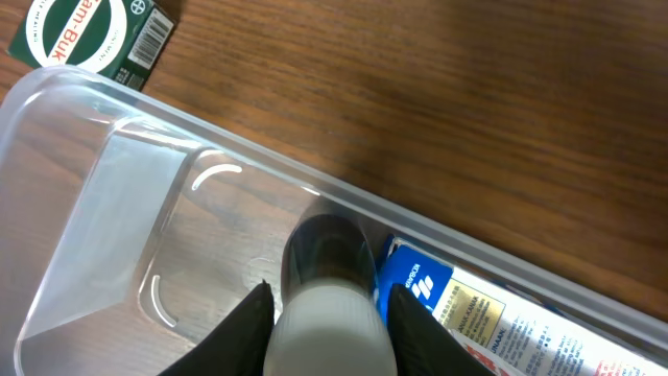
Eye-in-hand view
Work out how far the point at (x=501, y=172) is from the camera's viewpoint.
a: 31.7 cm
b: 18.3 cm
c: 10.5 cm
b
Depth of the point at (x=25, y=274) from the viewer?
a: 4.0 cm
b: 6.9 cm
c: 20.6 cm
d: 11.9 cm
c
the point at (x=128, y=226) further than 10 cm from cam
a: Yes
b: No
a
